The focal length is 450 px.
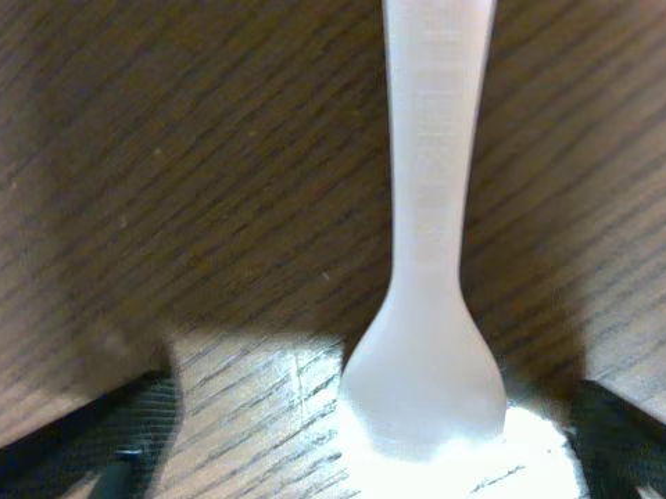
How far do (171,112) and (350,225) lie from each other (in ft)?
0.124

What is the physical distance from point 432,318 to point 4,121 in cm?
8.7

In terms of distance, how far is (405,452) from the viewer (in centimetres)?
9.3

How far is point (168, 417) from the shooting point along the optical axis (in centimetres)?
10.2

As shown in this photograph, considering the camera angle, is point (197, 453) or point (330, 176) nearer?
point (330, 176)

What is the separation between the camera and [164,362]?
9.8 centimetres

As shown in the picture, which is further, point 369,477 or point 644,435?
point 369,477

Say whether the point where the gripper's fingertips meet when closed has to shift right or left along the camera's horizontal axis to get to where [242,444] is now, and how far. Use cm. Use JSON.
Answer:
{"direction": "left", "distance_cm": 2.8}

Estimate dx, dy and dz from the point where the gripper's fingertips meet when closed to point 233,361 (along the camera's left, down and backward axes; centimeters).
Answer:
(2.8, -1.1, -0.2)

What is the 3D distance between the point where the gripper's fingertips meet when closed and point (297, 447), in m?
0.020

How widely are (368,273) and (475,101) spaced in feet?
0.121

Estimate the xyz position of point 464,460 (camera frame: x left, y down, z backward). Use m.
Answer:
(-0.028, 0.045, -0.093)

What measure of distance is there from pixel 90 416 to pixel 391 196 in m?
0.064

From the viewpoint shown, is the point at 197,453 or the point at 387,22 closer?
the point at 387,22

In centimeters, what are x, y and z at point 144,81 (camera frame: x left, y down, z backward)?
(3.3, -3.0, -8.1)

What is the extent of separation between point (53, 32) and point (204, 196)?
0.121 ft

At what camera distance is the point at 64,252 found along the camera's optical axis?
3.67 inches

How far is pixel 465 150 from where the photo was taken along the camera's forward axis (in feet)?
0.256

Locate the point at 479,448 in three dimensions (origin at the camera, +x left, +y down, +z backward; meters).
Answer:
(-0.031, 0.042, -0.092)

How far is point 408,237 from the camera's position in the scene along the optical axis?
8.3 cm

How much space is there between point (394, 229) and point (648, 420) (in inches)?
2.21

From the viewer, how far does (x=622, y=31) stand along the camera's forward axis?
0.230ft

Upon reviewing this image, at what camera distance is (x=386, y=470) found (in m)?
0.096

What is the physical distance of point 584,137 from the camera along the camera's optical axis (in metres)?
0.076
